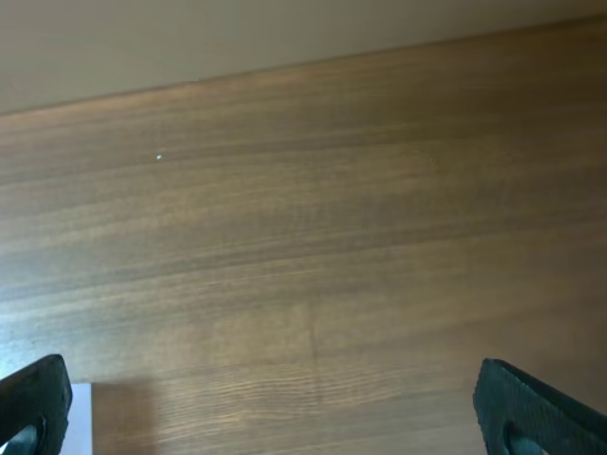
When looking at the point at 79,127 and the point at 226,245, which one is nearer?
the point at 226,245

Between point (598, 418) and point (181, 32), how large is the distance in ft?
1.50

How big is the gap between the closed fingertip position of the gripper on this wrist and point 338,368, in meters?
0.31

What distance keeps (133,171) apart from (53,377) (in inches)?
15.54

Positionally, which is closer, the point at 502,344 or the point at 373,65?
the point at 502,344

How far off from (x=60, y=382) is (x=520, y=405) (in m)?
0.10

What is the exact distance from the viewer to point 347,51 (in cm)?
50.5

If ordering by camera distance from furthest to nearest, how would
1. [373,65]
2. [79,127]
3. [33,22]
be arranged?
[373,65]
[79,127]
[33,22]

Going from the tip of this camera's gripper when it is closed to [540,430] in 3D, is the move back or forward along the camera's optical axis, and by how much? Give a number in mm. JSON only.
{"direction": "back", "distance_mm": 19}

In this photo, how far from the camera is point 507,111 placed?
49.9 centimetres

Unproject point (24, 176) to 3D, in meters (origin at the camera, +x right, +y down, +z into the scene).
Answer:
(-0.310, -0.057, 0.433)

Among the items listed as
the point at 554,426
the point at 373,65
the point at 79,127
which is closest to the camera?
the point at 554,426

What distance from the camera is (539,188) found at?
1.525 feet

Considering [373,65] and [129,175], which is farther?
[373,65]

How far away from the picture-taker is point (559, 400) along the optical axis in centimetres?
7.5

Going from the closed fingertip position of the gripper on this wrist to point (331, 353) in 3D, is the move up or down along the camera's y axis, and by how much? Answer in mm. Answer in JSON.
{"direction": "down", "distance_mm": 84}

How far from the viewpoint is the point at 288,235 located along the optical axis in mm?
427

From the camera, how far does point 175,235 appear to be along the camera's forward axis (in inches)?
16.52

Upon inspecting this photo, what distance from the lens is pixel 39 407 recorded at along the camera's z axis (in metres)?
0.08

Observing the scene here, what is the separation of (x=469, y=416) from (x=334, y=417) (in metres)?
0.12

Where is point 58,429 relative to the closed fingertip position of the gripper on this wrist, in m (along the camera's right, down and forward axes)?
(-0.047, 0.010, -0.008)

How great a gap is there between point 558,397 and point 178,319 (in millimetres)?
360

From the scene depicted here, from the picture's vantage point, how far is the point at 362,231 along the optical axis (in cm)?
43.4

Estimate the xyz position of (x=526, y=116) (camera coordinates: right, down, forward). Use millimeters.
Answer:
(262, -131, 499)

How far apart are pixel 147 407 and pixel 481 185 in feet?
1.34

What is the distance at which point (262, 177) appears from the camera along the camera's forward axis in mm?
450

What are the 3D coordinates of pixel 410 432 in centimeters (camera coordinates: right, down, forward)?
(9.4, 18.2, 36.9)
